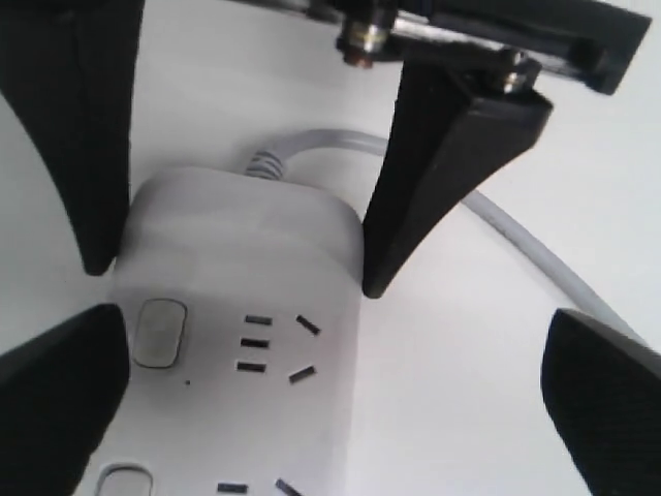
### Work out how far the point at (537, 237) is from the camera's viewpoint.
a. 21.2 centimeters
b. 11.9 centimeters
a. 21.2 centimeters

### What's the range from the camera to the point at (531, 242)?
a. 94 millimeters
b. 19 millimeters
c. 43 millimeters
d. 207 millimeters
d. 207 millimeters

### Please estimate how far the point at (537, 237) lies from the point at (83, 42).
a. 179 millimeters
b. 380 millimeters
a. 179 millimeters

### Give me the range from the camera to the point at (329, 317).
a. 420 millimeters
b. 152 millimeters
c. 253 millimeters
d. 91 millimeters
b. 152 millimeters

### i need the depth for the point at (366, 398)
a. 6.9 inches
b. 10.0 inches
a. 6.9 inches

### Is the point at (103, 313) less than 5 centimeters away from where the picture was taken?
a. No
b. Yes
a. No

